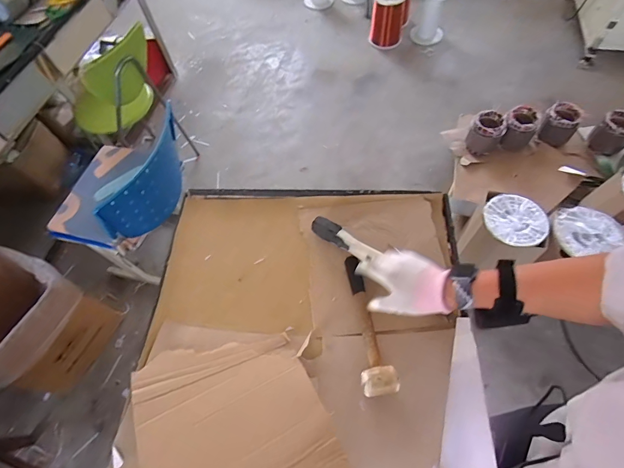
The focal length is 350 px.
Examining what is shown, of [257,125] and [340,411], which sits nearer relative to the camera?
[340,411]

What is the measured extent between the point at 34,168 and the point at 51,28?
29.91 inches

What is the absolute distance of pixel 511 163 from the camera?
5.492 feet

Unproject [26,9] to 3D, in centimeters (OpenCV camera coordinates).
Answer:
(-115.3, -90.9, 142.0)

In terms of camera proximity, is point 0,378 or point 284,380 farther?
point 0,378

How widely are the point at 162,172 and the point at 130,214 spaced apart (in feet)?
0.569

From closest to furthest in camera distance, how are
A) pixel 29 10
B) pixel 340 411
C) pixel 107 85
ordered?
pixel 340 411
pixel 107 85
pixel 29 10

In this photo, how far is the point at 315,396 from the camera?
0.610 meters

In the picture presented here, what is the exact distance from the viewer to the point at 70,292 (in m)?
1.223

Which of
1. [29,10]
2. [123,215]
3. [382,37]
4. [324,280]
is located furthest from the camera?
[382,37]

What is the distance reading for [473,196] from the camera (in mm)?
1725

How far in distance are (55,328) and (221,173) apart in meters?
1.106

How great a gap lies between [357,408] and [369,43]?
2514 mm

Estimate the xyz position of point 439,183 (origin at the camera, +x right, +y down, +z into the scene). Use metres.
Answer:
(0.708, -0.283, 1.954)

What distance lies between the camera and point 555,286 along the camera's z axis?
0.456 m

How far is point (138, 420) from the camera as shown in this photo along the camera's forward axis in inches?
23.03

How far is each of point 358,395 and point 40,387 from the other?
4.310 ft

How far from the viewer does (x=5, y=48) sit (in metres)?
1.340

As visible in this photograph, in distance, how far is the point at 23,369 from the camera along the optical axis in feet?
3.634

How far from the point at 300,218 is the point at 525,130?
1.436 metres

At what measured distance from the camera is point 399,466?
0.562 meters

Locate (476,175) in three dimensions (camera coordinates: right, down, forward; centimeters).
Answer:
(79.7, -28.2, 170.4)

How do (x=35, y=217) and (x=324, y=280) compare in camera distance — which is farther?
(x=35, y=217)
